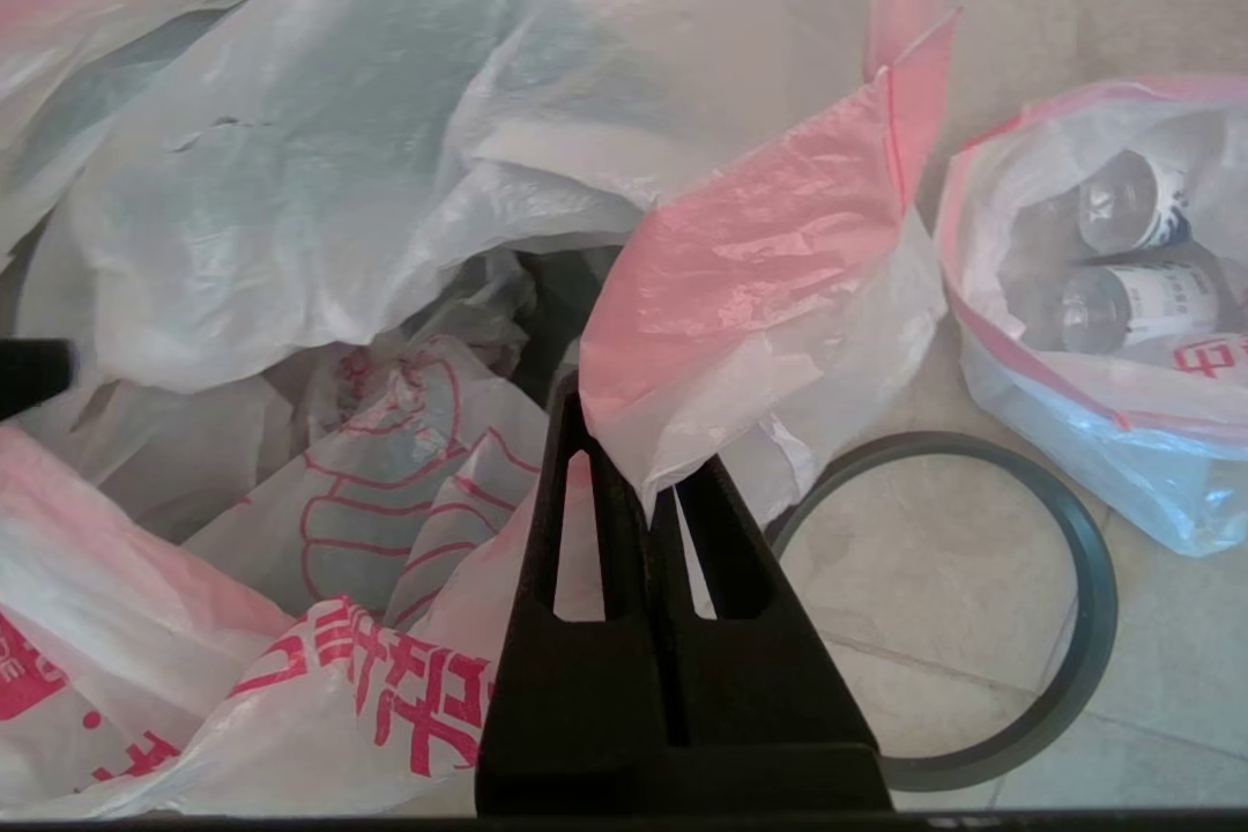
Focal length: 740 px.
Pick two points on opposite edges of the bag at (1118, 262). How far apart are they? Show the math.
Actual span ≈ 26.7 cm
Endpoints: (1118, 81), (1118, 510)
Span in the image = 510 − 81 = 429 px
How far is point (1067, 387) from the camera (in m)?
0.37
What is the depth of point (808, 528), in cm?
51.6
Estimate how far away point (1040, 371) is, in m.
0.38
